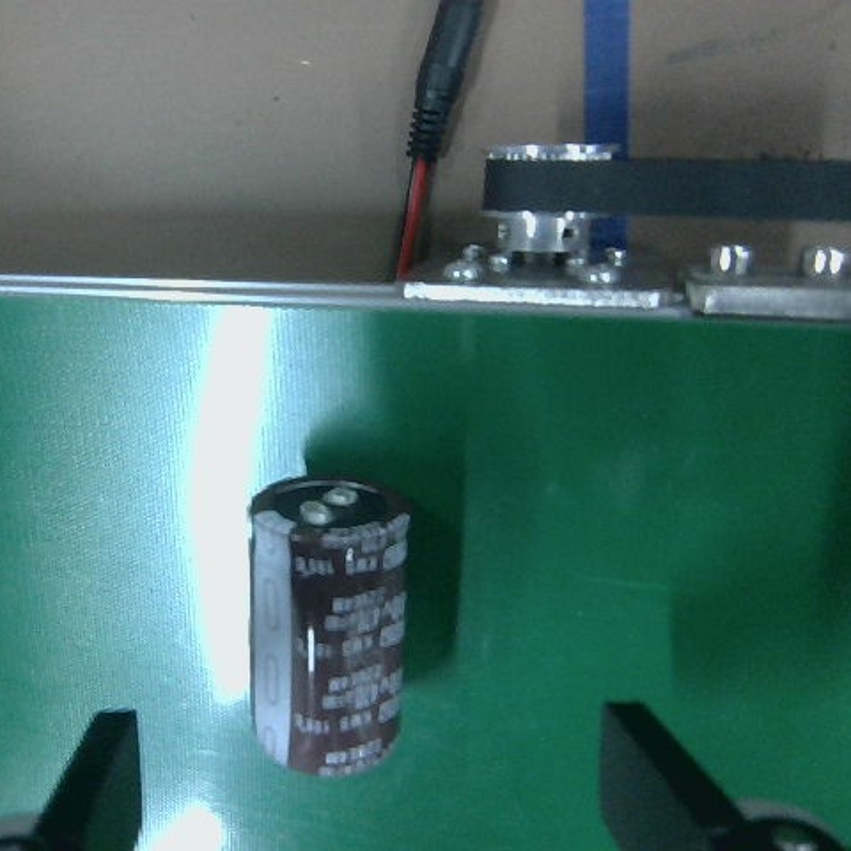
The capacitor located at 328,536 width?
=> About 2.8 cm across.
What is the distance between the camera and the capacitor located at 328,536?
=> Looks like 14.1 cm.
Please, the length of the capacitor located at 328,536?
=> Around 5.6 cm long.
